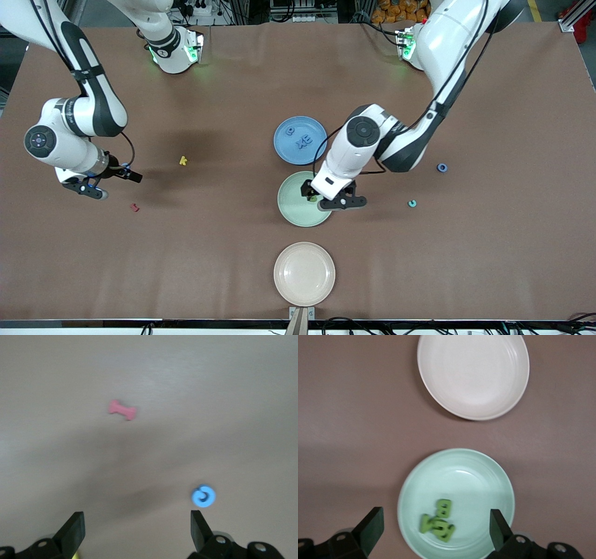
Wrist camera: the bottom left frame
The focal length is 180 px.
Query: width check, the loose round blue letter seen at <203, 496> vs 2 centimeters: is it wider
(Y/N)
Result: Y
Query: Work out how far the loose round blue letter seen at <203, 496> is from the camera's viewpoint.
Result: 25.9 centimeters
